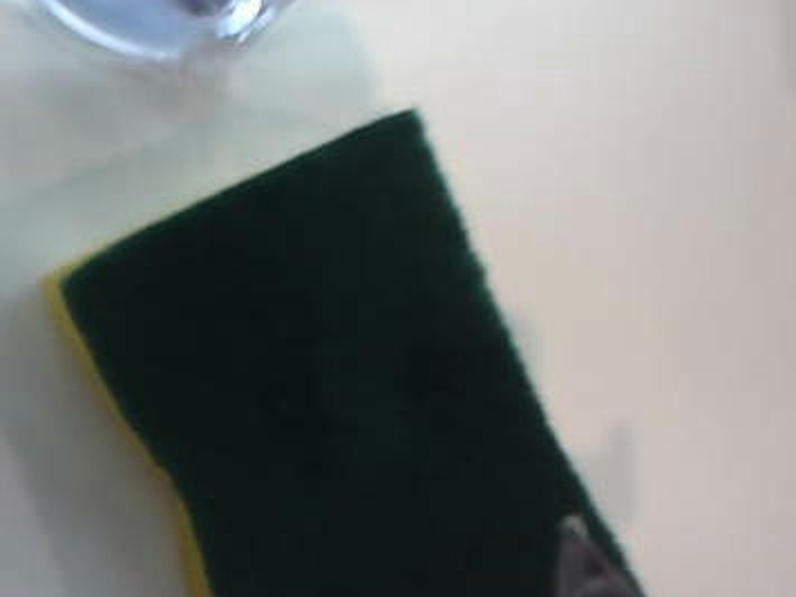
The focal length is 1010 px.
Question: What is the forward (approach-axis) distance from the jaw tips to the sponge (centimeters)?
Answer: Estimated 6.3 cm.

